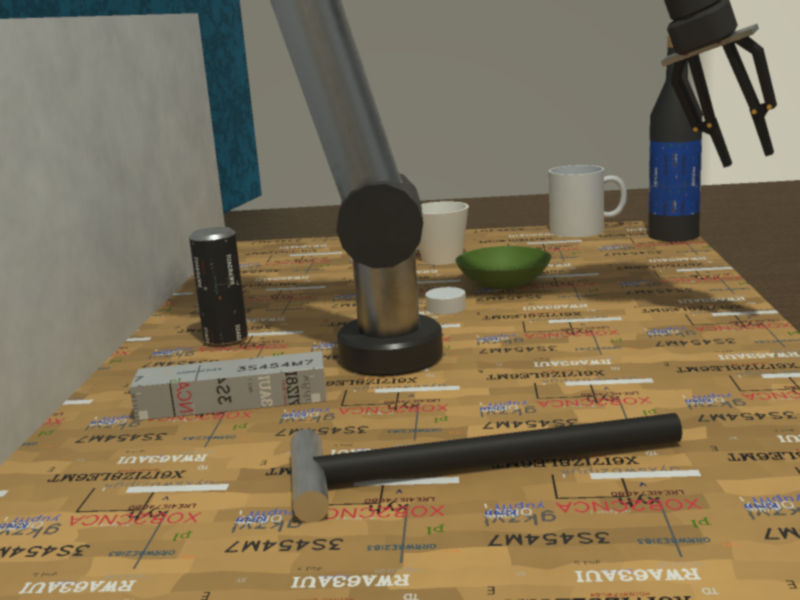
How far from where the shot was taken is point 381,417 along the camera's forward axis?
2.856 feet

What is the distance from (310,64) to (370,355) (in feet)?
0.976

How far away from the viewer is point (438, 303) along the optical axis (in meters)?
1.146

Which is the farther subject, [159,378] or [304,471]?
[159,378]

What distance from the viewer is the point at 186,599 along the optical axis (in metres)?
0.616

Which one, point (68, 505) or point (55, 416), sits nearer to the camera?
point (68, 505)

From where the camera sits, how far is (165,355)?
1.076 m

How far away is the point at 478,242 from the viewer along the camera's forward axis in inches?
58.48

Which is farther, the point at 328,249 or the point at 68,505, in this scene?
the point at 328,249

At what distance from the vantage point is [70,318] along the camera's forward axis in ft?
3.227

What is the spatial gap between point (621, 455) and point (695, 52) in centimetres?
42.0

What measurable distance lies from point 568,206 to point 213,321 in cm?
64.2

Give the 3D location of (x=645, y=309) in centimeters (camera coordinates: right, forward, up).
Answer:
(29.5, 111.6, -1.1)

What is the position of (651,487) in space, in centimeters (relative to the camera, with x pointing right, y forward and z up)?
(19.4, 71.4, -14.4)

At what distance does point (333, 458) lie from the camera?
0.742 metres

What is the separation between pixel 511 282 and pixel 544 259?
8.0 centimetres

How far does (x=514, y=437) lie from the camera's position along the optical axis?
29.80 inches

